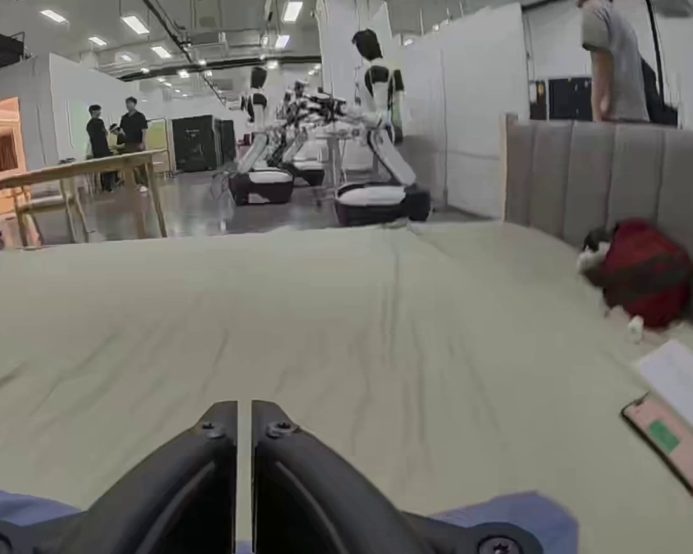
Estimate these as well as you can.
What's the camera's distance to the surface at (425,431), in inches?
14.4 in, roughly.
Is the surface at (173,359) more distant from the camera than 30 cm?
Yes
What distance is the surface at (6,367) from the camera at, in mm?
About 358 mm from the camera.
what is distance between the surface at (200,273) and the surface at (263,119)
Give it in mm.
It comes to 3135 mm.
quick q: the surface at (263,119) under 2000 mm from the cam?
No
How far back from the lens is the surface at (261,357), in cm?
About 48.0 cm from the camera.
